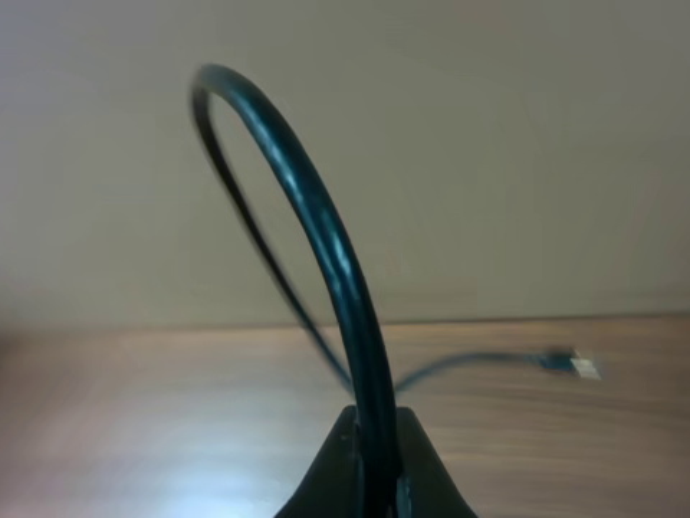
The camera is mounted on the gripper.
point (92, 441) range from camera	67 centimetres.
true distance point (51, 323) to point (479, 445)	72 centimetres.
point (640, 426) depth value	45 centimetres.
estimated depth of point (84, 203)	55 centimetres.
point-to-point distance point (682, 235)–point (92, 441)	77 centimetres.
